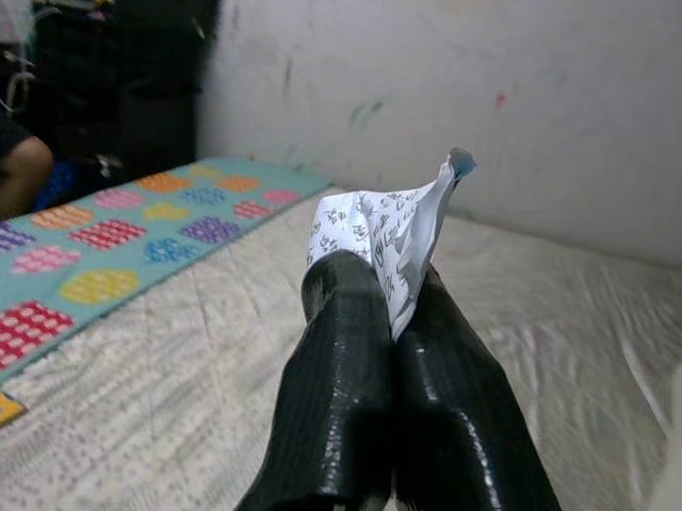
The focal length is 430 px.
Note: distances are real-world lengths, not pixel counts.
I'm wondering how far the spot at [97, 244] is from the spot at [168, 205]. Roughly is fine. 274 mm
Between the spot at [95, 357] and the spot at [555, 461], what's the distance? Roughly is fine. 708 mm
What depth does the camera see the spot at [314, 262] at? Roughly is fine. 111 mm
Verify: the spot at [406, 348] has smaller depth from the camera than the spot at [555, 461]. yes
